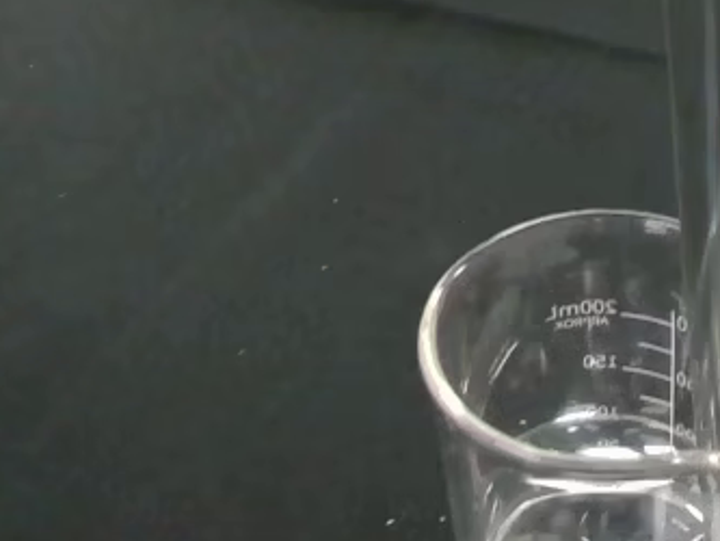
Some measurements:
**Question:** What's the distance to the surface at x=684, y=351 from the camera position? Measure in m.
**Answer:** 0.271 m.

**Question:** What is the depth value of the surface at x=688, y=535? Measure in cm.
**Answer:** I'd say 25.9 cm.

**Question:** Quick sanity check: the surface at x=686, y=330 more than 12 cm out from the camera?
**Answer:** yes

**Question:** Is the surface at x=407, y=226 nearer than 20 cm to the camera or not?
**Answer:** no

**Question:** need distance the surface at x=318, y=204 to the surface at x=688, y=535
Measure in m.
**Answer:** 0.201 m or so.

